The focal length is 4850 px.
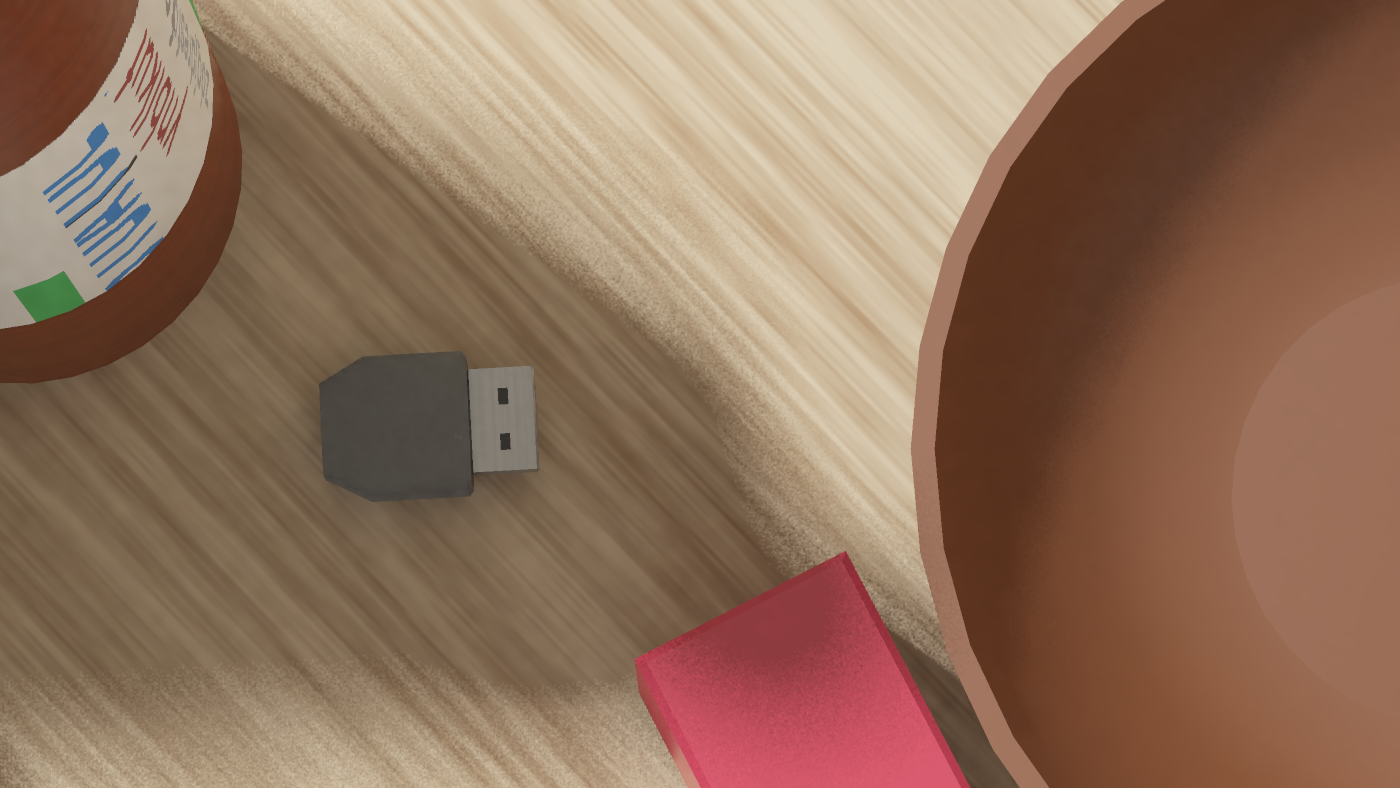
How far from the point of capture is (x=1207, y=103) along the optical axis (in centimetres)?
63.9

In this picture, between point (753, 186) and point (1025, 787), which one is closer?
point (1025, 787)

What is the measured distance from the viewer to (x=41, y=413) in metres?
0.656

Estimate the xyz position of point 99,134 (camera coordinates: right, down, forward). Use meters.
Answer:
(-0.069, -0.030, 0.558)

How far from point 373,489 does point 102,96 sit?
0.361 feet

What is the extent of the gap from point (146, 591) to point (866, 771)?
10.8cm

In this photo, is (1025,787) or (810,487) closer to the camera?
(1025,787)

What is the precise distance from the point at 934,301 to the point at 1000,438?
0.026 m

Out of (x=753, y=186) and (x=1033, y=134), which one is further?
(x=753, y=186)

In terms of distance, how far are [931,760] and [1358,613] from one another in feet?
0.242

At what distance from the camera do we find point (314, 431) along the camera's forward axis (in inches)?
25.82

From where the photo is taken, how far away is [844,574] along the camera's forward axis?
24.02 inches

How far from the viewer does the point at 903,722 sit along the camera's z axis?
607 millimetres

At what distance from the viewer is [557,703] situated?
650 millimetres

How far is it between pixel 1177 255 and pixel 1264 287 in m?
0.014

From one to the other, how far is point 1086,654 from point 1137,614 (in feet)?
0.042

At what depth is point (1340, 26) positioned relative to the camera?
2.095 ft

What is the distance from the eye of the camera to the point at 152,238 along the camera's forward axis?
2.016 feet

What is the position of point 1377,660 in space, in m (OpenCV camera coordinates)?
(0.090, 0.036, 0.646)

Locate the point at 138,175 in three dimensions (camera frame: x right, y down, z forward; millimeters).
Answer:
(-68, -26, 587)

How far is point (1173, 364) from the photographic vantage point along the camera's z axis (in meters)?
0.650
